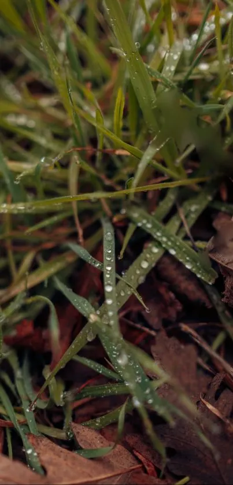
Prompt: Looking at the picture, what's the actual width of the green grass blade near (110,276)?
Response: 0.6 cm

